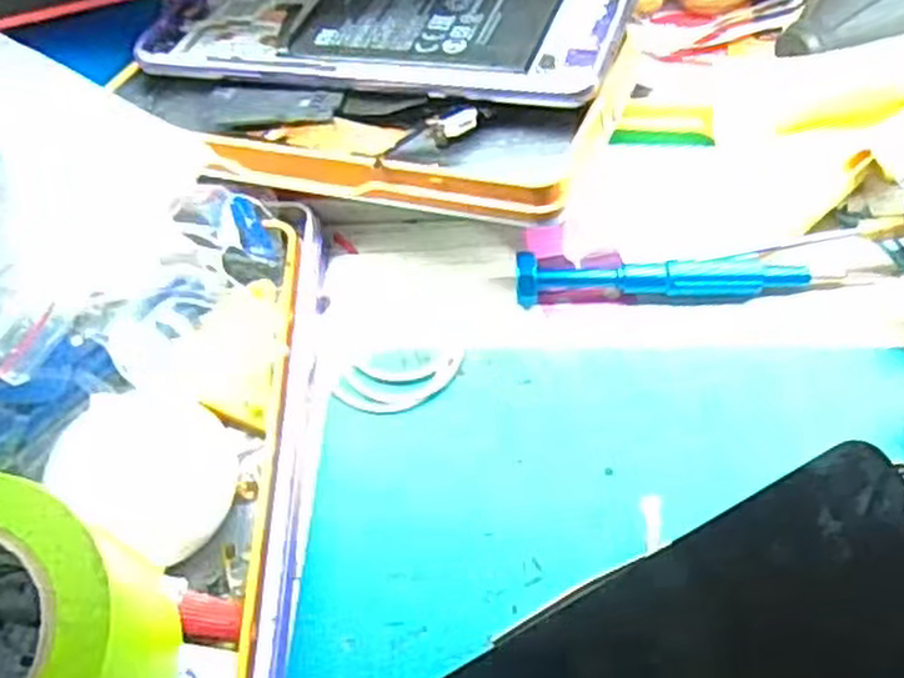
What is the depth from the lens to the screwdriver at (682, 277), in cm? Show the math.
Edges: (514, 279), (846, 279)
Physical span parallel to the image plane ≈ 10.4 cm
Apparent span = 846 - 514 = 332 px
Focal length ≈ 890 px
Distance = focal length × physical span / apparent span = 890 × 10.4 / 332 = 27.9 cm
